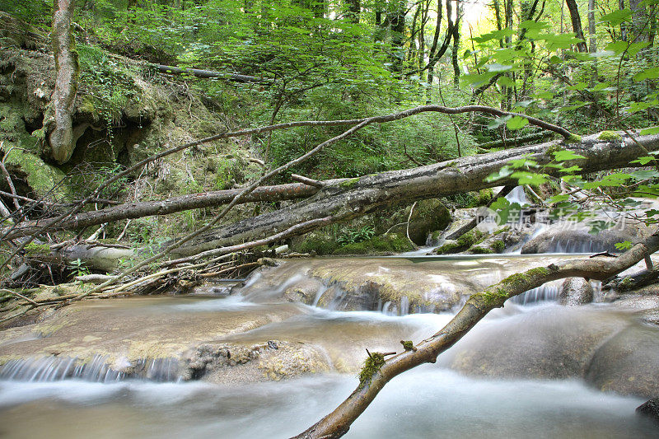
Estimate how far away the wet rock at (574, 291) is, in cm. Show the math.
Endpoints: (559, 293), (594, 293)
Physical size ≈ 36.4 cm
Size in pixels = 594 - 559 = 35 px
Focal length ≈ 380 px
Distance = focal length × physical size / size in pixels = 380 × 36.4 / 35 = 395.2 cm
